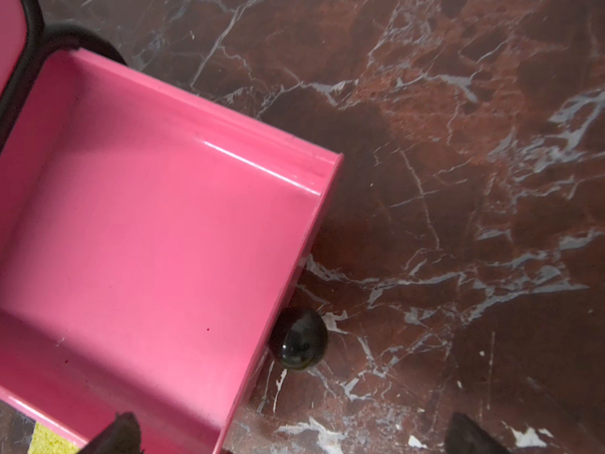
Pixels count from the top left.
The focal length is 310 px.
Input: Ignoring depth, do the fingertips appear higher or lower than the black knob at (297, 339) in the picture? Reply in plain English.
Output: The fingertips are lower in the picture.
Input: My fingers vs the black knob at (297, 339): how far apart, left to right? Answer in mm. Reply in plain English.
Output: Centering the tool tip on the black knob at (297, 339) calls for a sideways translation of 3 mm to the right.
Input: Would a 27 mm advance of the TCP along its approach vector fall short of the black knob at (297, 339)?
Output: yep
